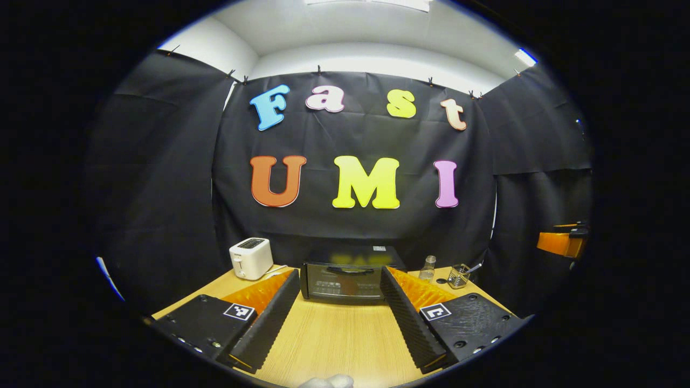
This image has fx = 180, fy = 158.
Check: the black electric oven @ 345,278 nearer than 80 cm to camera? Yes.
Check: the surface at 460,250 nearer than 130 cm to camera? Yes.
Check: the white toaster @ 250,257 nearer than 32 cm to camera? No.
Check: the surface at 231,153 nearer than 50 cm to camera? No.
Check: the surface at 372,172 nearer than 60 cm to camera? No.
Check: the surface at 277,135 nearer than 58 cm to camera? No.
